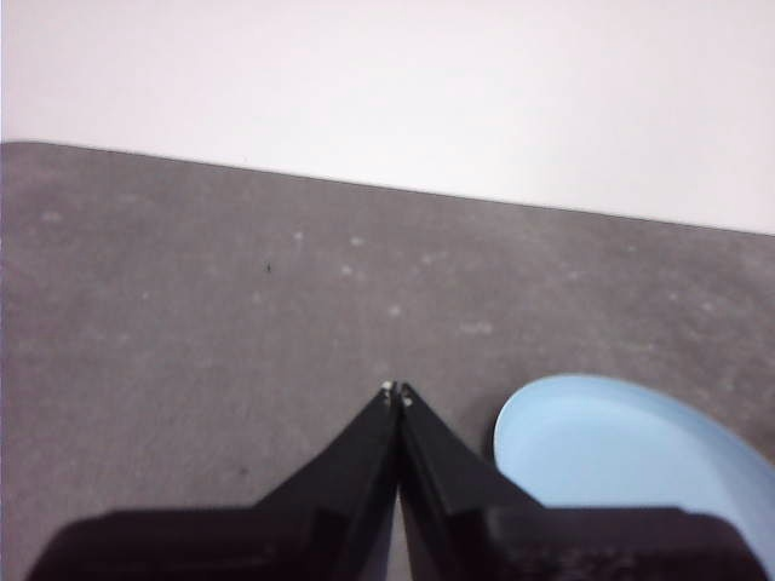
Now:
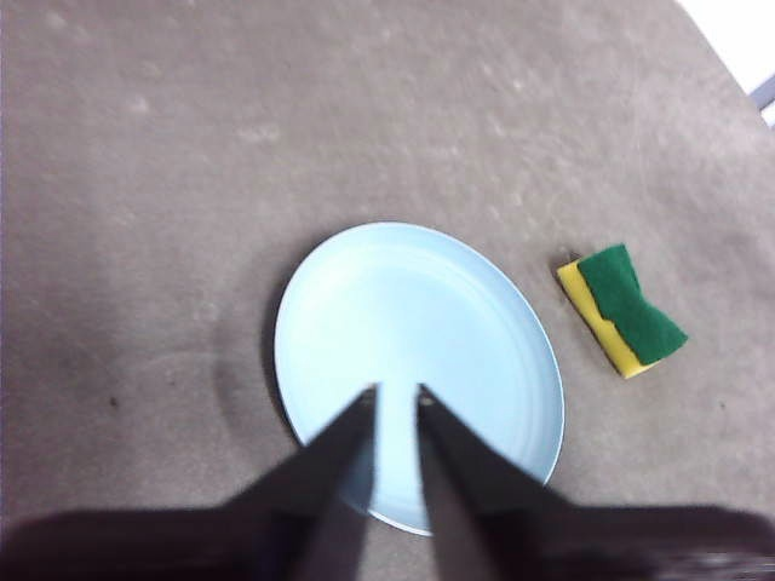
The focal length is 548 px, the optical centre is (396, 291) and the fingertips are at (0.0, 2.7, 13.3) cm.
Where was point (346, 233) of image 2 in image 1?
[550, 379]
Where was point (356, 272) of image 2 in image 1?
[562, 417]
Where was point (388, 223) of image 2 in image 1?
[588, 376]
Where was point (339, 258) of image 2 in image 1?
[545, 403]
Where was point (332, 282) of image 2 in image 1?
[540, 420]
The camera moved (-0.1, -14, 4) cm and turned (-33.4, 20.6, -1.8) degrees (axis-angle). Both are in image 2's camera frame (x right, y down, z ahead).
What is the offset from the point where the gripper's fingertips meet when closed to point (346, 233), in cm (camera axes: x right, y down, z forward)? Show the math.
Match in image 1: (550, 379)
Lens distortion: small
Corrected for the turn = (550, 379) rotated by (33.4, -20.6, 1.8) degrees = (350, 45)
Disparity in y = 45 - 233 = -188 px
Pixels from centre = 45 - 291 = -246 px
Depth = (focal length · move down - pixels from centre · move ahead) / disparity = (548 · (-14) - (-246) · 4) / (-188) = (-7672 - (-984)) / (-188) = -6688 / (-188) = 35.6 cm
Right of the camera = (x - centre x) · depth / focal length = (346 - 396) · 35.6 / 548 = -3.2 cm
Down from the camera = (y - centre y) · depth / focal length = (233 - 291) · 35.6 / 548 = -3.8 cm
Offset = (right, down, depth) - fingertips = (-3.2, -3.8, 35.6) - (0.0, 2.7, 13.3) = (-3.2, -6.5, 22.3) cm
Between the fingers? no
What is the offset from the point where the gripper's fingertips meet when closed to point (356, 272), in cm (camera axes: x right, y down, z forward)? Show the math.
Match in image 1: (562, 417)
Lens distortion: small
Corrected for the turn = (562, 417) rotated by (33.4, -20.6, 1.8) degrees = (358, 87)
Disparity in y = 87 - 272 = -185 px
Pixels from centre = 87 - 291 = -204 px
Depth = (focal length · move down - pixels from centre · move ahead) / disparity = (548 · (-14) - (-204) · 4) / (-185) = (-7672 - (-816)) / (-185) = -6856 / (-185) = 37.1 cm
Right of the camera = (x - centre x) · depth / focal length = (356 - 396) · 37.1 / 548 = -2.7 cm
Down from the camera = (y - centre y) · depth / focal length = (272 - 291) · 37.1 / 548 = -1.3 cm
Offset = (right, down, depth) - fingertips = (-2.7, -1.3, 37.1) - (0.0, 2.7, 13.3) = (-2.7, -4.0, 23.8) cm
Between the fingers? no
